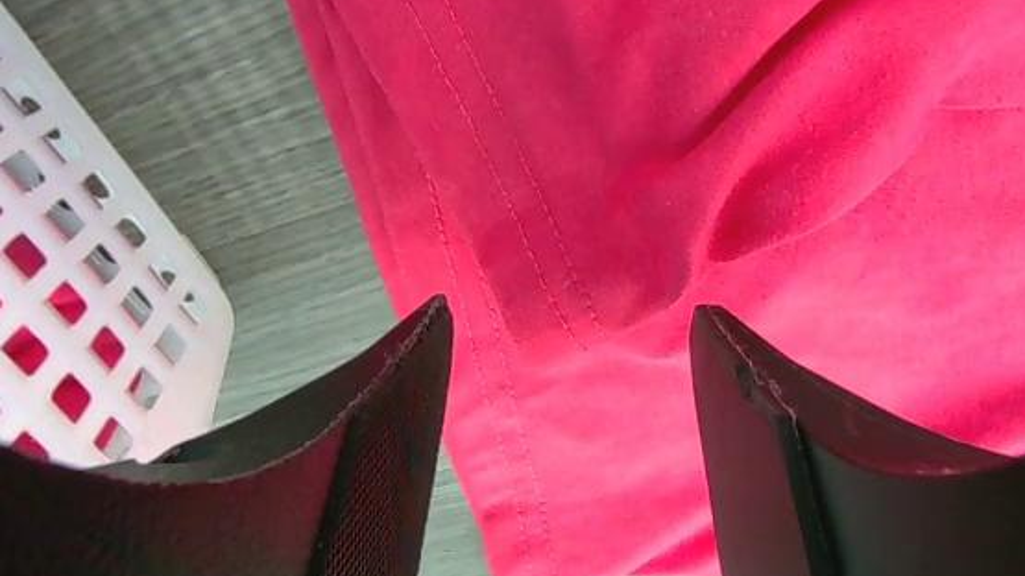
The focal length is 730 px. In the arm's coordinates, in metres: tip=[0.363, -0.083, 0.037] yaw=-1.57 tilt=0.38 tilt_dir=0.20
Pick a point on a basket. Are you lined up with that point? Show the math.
Basket: pixel (117, 320)
Spot straight below the gripper: (580, 287)
Gap right in the image ~ -0.083 m
Gap up in the image ~ 0.008 m, after correcting for the viewing angle (in raw pixels, the point is below the landing spot)
Image right, in the arm's axes = (cos(yaw), sin(yaw)) = (cos(-1.57), sin(-1.57)) = (0.001, -1.000)
Image up, in the arm's axes = (-sin(yaw), cos(yaw)) = (1.000, 0.001)
Move = gap right * image right + gap up * image up = -0.083 * (0.001, -1.000) + 0.008 * (1.000, 0.001) = (0.008, 0.083) m
New position = tip + move = (0.363, -0.083) + (0.008, 0.083) = (0.371, 0.000) m
Distance to move = sqrt(0.008**2 + 0.083**2) = 0.083 m
Lined up (within 0.02 m)? 0.083 >= 0.02, so no
